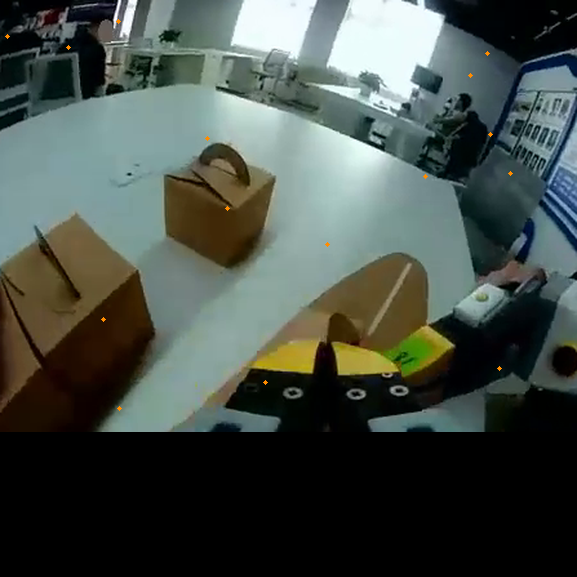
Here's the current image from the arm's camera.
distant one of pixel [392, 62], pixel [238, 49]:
pixel [238, 49]
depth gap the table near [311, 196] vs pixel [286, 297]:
0.2 meters
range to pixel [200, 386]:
0.2 meters
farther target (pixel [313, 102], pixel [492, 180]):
pixel [313, 102]
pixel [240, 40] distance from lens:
4.2 meters
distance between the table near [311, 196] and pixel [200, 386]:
0.4 meters
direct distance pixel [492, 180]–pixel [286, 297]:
1.6 meters
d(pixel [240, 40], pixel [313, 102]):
1.9 meters
